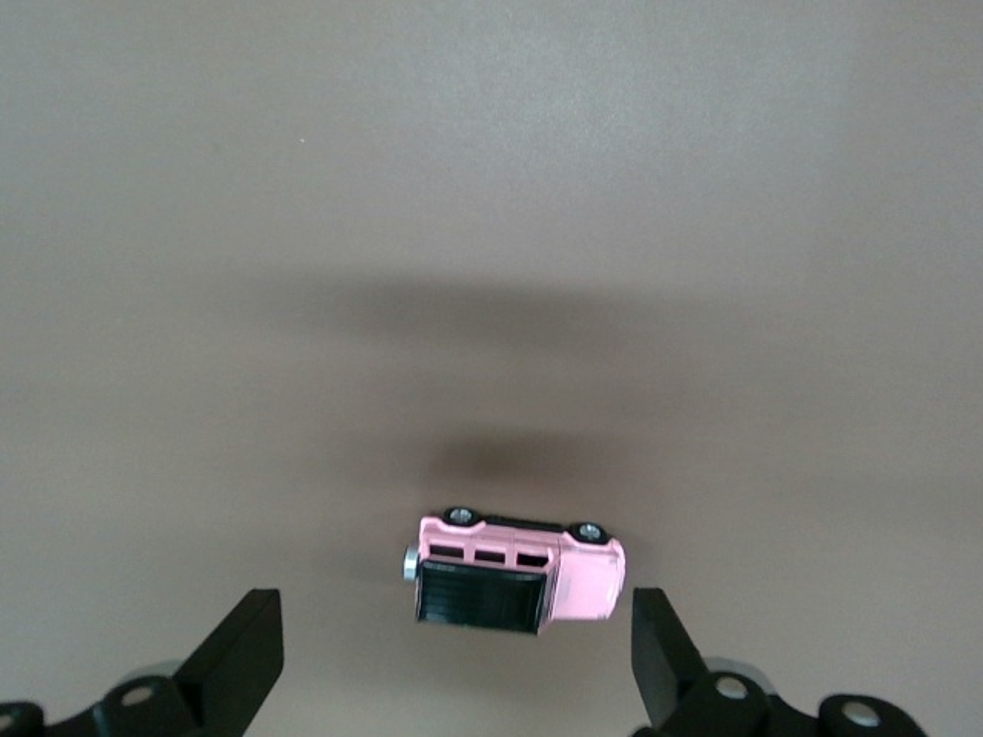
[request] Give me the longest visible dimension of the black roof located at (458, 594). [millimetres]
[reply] 70 millimetres.
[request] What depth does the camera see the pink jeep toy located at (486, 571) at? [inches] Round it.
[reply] 13 inches.
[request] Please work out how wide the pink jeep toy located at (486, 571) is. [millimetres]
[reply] 64 millimetres.
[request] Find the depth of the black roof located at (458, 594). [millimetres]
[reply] 333 millimetres.
